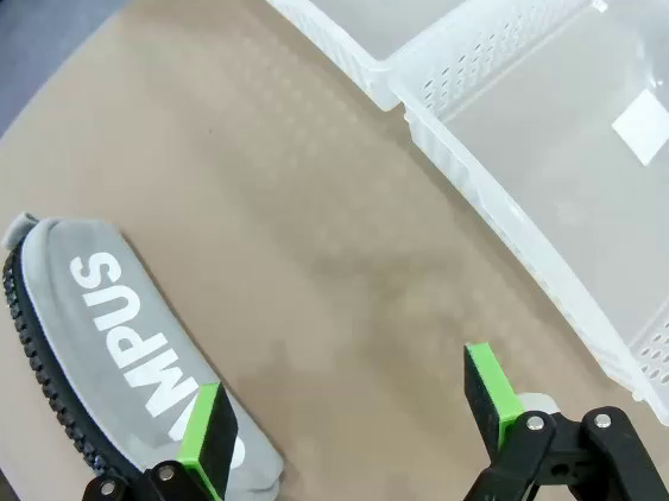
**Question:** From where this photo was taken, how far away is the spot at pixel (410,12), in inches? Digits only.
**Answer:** 10.2

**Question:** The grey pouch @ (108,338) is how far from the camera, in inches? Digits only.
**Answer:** 8.3

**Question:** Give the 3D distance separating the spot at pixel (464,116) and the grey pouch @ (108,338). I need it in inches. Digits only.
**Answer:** 9.5

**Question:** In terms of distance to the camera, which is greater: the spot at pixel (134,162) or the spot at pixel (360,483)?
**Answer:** spot at pixel (134,162)

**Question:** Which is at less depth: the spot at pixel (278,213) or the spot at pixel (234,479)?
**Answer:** spot at pixel (234,479)

